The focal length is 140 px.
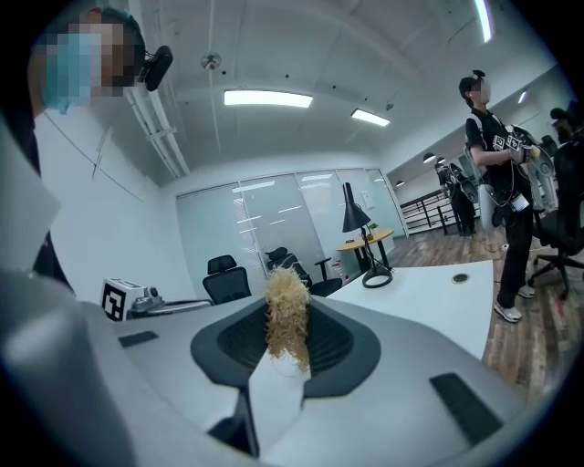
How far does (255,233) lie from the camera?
2.199m

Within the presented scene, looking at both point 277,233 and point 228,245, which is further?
point 277,233

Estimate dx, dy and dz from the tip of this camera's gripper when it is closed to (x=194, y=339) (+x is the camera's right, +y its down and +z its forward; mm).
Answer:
(-38, 0, -60)

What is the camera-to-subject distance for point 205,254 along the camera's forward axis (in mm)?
1908

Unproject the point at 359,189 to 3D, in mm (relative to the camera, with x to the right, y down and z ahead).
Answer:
(1790, -1020, 3240)

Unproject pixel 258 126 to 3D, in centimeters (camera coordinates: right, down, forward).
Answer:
(-67.9, -222.6, 254.2)

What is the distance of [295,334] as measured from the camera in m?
0.087

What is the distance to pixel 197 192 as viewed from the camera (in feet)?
6.731

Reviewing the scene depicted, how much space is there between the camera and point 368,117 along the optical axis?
2.104 m

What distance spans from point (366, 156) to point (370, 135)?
3.310 ft

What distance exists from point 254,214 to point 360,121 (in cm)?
394.9

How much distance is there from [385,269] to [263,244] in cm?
184.7

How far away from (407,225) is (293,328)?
17.761 ft

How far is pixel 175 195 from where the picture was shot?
1.903 meters

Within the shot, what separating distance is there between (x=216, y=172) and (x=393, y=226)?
461.1 centimetres

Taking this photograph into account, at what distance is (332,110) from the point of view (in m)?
2.610

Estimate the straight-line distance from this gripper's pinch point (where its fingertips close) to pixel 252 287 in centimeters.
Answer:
217.5

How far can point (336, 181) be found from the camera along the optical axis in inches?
118.78

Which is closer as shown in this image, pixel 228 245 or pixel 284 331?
pixel 284 331

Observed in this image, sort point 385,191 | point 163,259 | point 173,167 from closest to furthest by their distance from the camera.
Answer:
1. point 163,259
2. point 173,167
3. point 385,191

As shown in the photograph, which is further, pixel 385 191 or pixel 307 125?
pixel 385 191

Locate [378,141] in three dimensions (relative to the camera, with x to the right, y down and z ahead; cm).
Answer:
(297.3, -294.6, 372.5)

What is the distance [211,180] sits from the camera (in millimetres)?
2159

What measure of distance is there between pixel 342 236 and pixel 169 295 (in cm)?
308.9

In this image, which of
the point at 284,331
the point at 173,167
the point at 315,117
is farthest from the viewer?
the point at 315,117

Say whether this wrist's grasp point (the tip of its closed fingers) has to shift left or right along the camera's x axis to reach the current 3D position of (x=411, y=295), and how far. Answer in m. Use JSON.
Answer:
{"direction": "right", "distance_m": 0.426}

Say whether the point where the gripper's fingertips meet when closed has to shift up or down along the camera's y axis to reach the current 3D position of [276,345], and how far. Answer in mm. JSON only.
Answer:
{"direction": "down", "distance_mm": 34}
